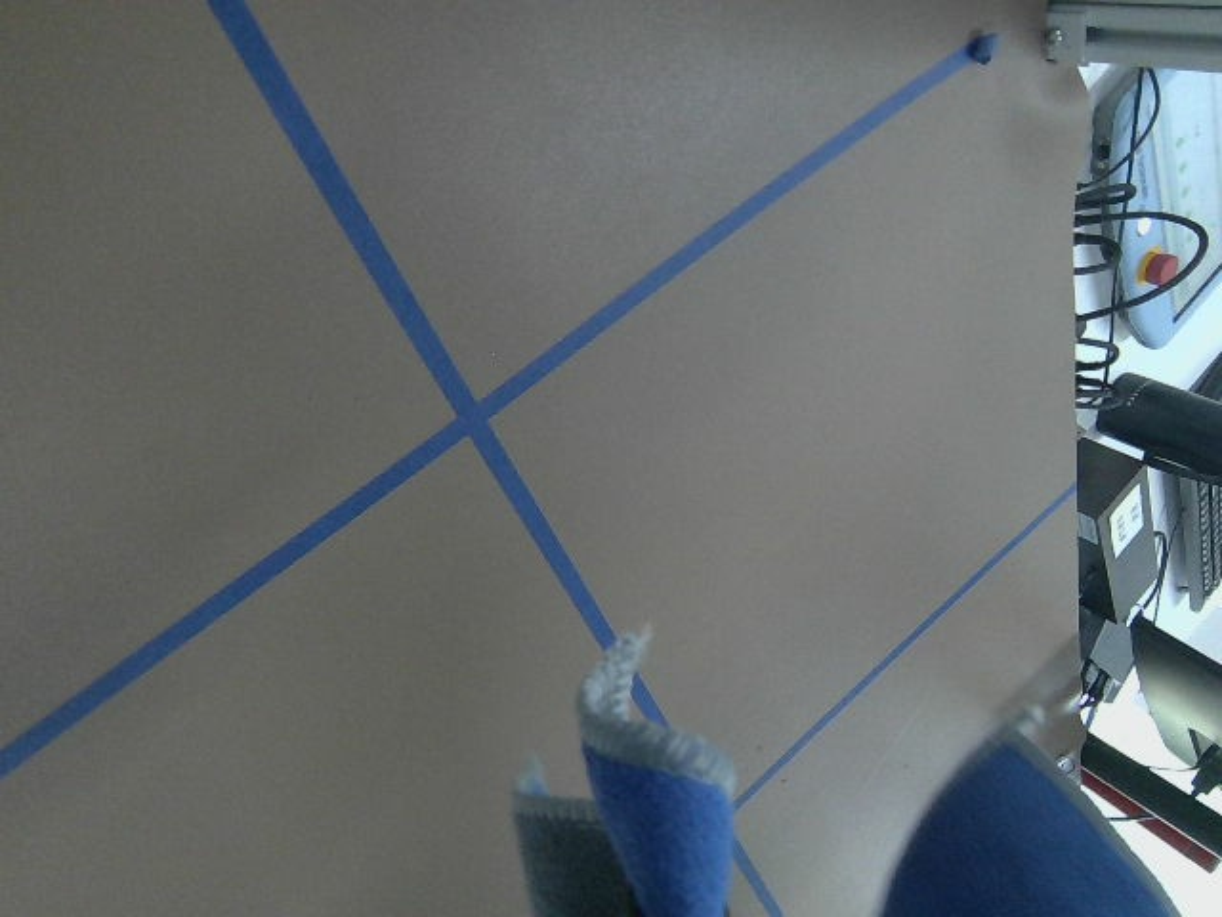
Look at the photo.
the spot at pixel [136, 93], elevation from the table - 0.00m
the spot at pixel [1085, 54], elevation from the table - 0.03m
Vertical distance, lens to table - 0.32m
